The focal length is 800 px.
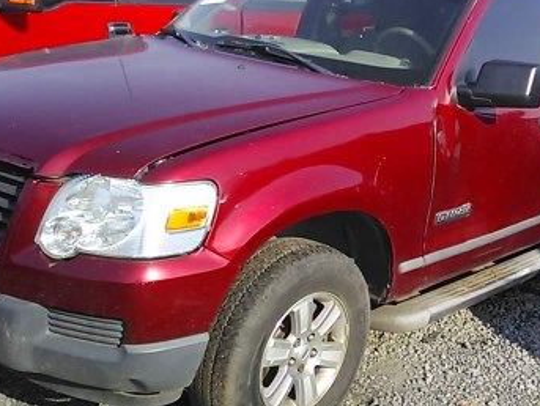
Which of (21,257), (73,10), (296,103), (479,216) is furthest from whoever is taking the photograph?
(73,10)

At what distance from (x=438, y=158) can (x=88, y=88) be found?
140 centimetres

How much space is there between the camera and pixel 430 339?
407 cm

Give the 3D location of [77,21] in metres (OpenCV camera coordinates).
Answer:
(-1.29, -1.22, 5.54)

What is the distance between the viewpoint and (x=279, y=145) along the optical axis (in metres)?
2.71

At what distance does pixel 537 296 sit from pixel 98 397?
3023mm

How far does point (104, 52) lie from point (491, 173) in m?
1.84

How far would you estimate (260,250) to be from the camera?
9.15 ft

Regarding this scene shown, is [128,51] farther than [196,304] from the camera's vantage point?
Yes

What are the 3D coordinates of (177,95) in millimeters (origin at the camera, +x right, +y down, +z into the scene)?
(-338, -393, 2975)

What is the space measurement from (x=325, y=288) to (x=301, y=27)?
1440mm

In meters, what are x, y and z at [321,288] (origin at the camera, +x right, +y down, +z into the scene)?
(0.19, 0.31, 2.89)

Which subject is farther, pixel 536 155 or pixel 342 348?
pixel 536 155

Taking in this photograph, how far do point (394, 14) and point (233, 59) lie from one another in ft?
2.46

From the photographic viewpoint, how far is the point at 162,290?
2.45 meters

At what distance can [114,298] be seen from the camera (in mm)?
2438

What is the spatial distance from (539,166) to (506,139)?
40cm

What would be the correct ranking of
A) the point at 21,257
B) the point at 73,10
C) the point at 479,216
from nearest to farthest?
the point at 21,257 < the point at 479,216 < the point at 73,10

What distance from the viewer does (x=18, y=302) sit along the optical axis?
2547mm

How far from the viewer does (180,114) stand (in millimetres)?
2781

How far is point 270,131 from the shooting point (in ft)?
9.03

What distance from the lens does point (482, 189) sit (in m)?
3.56

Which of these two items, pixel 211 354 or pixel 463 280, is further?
pixel 463 280
